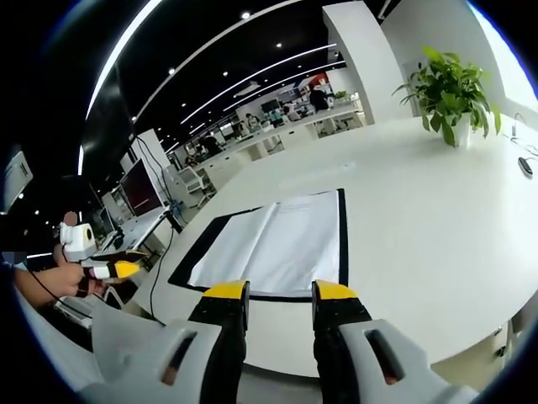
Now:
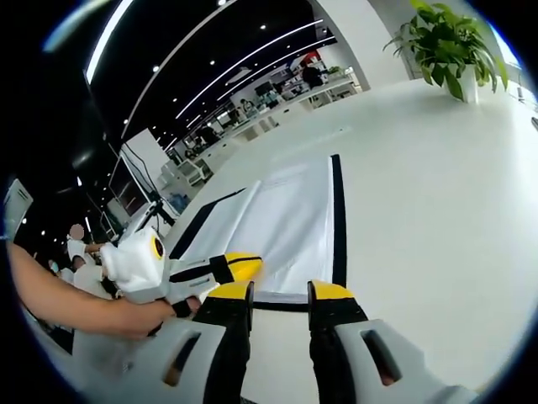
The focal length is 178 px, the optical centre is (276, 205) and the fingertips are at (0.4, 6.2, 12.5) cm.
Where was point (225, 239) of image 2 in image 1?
[247, 252]
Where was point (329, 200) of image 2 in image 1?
[336, 227]
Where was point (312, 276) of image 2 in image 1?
[318, 279]
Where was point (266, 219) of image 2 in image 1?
[284, 238]
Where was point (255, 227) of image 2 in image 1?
[274, 244]
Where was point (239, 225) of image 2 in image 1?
[259, 242]
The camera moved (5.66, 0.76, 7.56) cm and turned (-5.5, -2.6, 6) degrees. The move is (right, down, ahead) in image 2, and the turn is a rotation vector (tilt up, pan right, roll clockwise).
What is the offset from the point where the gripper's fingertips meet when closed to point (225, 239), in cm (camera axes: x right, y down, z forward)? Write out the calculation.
Same point in image 1: (247, 252)
Lens distortion: small
With the camera's turn undone = (247, 252) rotated by (5.5, 2.6, -6) degrees = (260, 236)
Disparity in x = 260 − 225 = 35 px
Pixels from centre = 260 − 276 = -16 px
Depth = (focal length × move right − pixels from centre × move ahead) ÷ disparity = (178 × 5.66 − (-16) × 7.56) ÷ 35 = (1007.48 − (-120.96)) ÷ 35 = 1128.44 ÷ 35 = 32.2 cm
Right of the camera ≈ -9.6 cm
Down from the camera ≈ 6.4 cm
Offset = (right, down, depth) − fingertips = (-9.6, 6.4, 32.2) − (0.4, 6.2, 12.5) = (-10.0, 0.2, 19.7) cm
Would the fingertips close on that exact spot? no
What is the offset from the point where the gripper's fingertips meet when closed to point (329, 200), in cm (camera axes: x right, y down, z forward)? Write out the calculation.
Same point in image 1: (336, 227)
Lens distortion: too large to triangulate
Depth by eye ≈ 25.6 cm
Right of the camera ≈ 8.0 cm
Down from the camera ≈ -0.8 cm
Offset = (right, down, depth) − fingertips = (8.0, -0.8, 25.6) − (0.4, 6.2, 12.5) = (7.6, -7.0, 13.1) cm
Would the fingertips close on that exact spot? no
